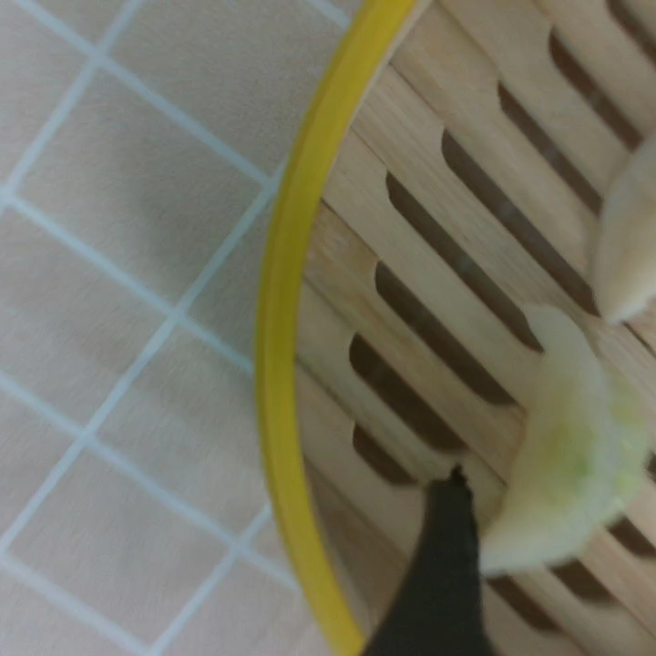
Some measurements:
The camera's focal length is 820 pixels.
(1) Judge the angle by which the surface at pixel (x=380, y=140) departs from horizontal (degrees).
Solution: roughly 2 deg
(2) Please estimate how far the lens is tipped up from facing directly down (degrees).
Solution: roughly 9 deg
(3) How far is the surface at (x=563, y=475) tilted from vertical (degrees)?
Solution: roughly 57 deg
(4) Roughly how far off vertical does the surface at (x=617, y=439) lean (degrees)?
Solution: roughly 38 deg
